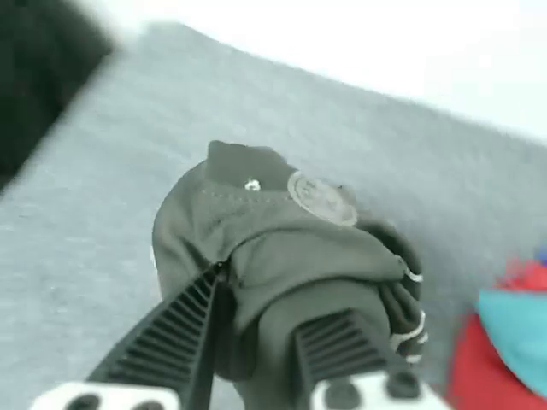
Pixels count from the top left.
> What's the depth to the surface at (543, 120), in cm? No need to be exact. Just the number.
41
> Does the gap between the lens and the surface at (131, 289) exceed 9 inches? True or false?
true
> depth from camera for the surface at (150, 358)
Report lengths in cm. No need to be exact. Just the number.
9
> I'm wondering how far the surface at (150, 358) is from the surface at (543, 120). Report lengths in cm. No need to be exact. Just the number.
47
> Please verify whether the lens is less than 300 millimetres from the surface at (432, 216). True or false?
false
